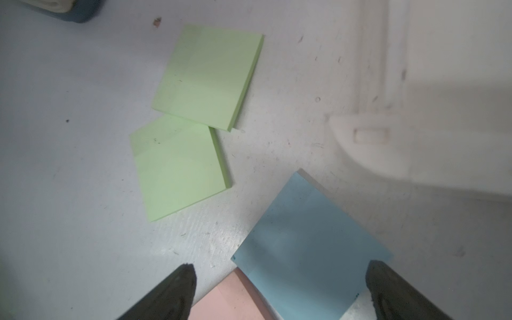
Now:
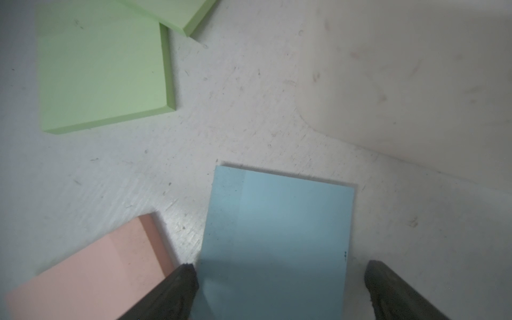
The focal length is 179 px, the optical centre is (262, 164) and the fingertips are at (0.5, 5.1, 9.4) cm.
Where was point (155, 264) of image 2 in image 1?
[254, 306]
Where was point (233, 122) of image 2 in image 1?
[276, 188]
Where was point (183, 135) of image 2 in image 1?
[241, 206]
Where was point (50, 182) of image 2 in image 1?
[159, 255]
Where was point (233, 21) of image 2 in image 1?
[260, 105]
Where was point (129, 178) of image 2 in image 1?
[209, 245]
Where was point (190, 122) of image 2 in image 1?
[243, 194]
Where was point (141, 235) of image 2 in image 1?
[239, 285]
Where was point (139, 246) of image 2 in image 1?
[239, 294]
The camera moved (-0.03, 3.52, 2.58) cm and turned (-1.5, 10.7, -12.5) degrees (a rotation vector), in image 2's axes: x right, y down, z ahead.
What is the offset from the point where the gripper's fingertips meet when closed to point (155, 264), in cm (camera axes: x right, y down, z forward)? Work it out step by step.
Match in image 1: (254, 306)
Lens distortion: small, but non-square pixels can throw off triangulation
Depth ≈ 9.5 cm
Right of the camera ≈ -5.7 cm
Down from the camera ≈ 5.0 cm
Offset = (right, down, depth) − fingertips = (-5.7, 5.0, 9.5) − (0.5, 5.1, 9.4) = (-6.2, -0.1, 0.1) cm
Is that point where the fingertips would close? no
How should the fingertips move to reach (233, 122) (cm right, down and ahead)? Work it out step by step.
Match in image 1: (276, 188)
Lens distortion: small
Without the rotation = (276, 188) rotated by (1.5, -10.7, 12.5) degrees = (238, 182)
Shift in y = 182 − 122 = 60 px
Pixels from centre = 182 − 164 = 18 px
Depth = (focal length × move down − pixels from centre × move ahead) ÷ shift = (179 × 3.52 − 18 × 2.58) ÷ 60 = (630.08 − 46.44) ÷ 60 = 583.64 ÷ 60 = 9.7 cm
Right of the camera ≈ -1.6 cm
Down from the camera ≈ -2.1 cm
Offset = (right, down, depth) − fingertips = (-1.6, -2.1, 9.7) − (0.5, 5.1, 9.4) = (-2.1, -7.2, 0.3) cm
Is that point where the fingertips would close? no
